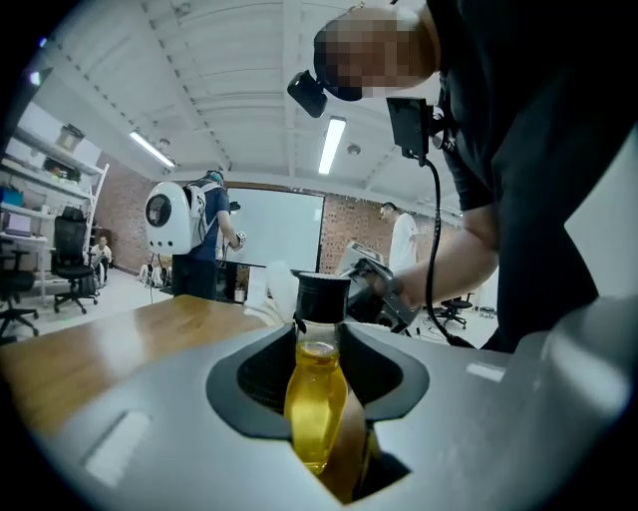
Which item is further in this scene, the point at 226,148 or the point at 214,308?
the point at 226,148

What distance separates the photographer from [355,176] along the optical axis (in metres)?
3.155

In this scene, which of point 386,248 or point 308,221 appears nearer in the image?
point 308,221

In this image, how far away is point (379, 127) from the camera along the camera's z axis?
68.37 inches

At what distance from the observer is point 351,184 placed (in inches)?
129.09

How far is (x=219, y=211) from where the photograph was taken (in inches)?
35.03

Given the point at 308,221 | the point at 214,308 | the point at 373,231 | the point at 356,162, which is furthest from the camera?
the point at 373,231

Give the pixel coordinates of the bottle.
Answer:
(317, 399)

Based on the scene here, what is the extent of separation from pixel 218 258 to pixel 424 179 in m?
4.004

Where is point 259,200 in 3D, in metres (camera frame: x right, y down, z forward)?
(-0.656, -0.591, 1.569)

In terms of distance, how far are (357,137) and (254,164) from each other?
223.6cm

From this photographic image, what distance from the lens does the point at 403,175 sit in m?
2.776

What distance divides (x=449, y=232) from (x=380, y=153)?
308.7cm

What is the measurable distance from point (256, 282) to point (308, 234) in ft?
4.600

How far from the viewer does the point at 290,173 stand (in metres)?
2.928

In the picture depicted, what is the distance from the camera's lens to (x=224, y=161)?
8.507 feet

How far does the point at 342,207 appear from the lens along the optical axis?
3170 mm

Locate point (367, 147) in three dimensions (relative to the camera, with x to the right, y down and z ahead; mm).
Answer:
(826, -1789, 2174)
